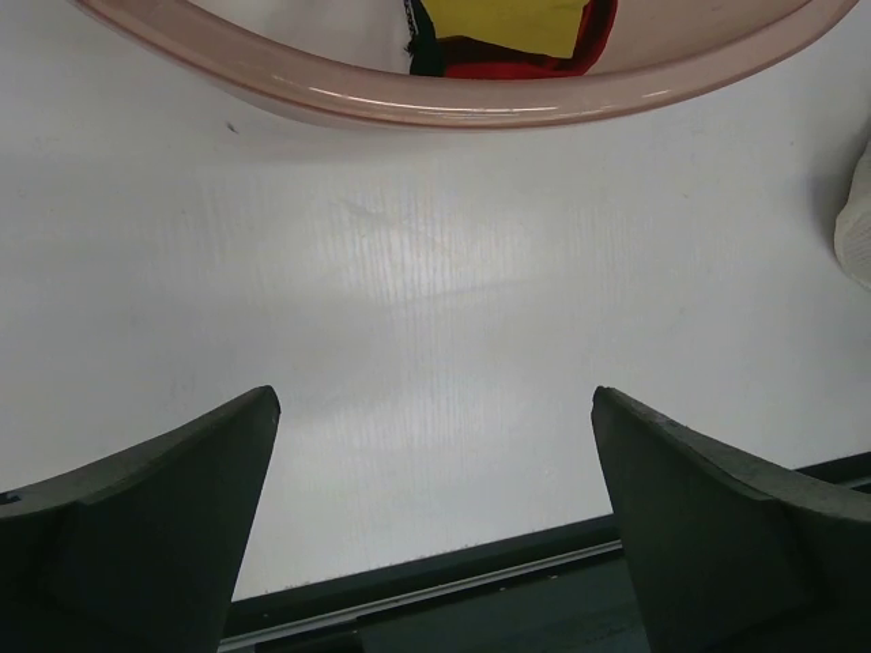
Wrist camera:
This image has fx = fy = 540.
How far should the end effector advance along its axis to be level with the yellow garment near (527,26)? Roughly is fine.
approx. 17 cm
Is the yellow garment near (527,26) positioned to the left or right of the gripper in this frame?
right
